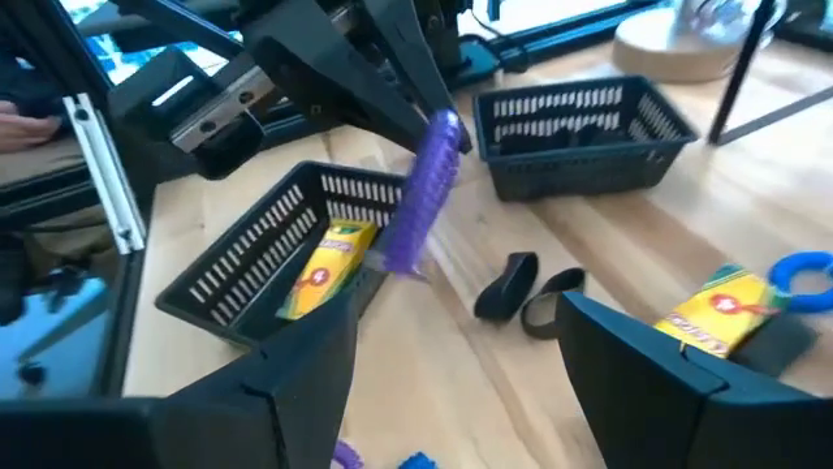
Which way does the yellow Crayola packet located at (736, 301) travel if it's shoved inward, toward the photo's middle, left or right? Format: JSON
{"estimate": "left"}
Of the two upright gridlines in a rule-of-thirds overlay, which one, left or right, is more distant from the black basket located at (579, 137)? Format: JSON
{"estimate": "left"}
